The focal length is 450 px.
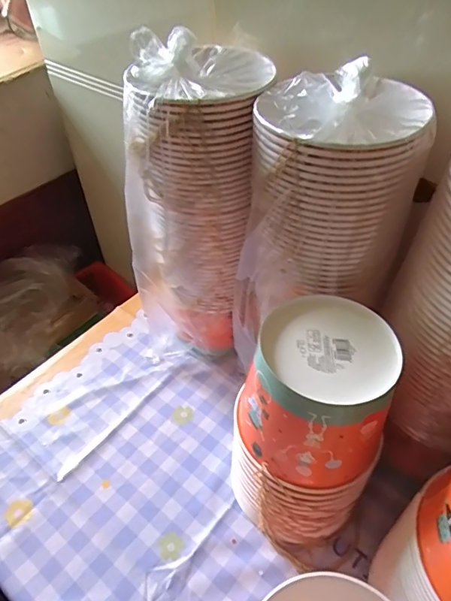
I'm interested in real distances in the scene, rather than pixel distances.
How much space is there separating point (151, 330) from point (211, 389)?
0.534 ft

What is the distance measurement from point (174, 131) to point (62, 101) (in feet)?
2.532

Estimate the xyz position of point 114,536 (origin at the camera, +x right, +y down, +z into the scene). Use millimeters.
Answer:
(-142, 303, 572)

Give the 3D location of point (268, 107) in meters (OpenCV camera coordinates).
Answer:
(0.046, -0.206, 0.476)

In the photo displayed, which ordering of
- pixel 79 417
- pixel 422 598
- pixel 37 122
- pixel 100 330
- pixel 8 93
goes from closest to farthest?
pixel 422 598 → pixel 79 417 → pixel 100 330 → pixel 8 93 → pixel 37 122

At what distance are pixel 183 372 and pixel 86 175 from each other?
2.592ft

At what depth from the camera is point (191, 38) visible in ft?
1.582

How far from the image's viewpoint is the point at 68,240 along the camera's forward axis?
1254 mm

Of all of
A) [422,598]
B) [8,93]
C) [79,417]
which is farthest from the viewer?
[8,93]

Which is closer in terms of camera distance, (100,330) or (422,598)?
(422,598)

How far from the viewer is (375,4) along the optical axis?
659 millimetres

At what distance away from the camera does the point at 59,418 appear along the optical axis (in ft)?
2.272

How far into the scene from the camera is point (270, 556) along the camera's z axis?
1.812 feet

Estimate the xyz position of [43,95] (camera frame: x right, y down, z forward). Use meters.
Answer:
(-0.429, -0.486, 1.053)

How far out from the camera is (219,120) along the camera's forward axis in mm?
479

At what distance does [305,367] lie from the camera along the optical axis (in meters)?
0.407

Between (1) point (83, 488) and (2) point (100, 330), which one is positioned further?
(2) point (100, 330)

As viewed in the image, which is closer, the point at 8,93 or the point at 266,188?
the point at 266,188

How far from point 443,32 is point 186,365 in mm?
586

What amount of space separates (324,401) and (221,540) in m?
0.303

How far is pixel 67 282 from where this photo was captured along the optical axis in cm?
114.2

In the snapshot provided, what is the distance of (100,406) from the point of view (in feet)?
2.325

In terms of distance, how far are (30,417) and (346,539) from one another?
1.613 feet
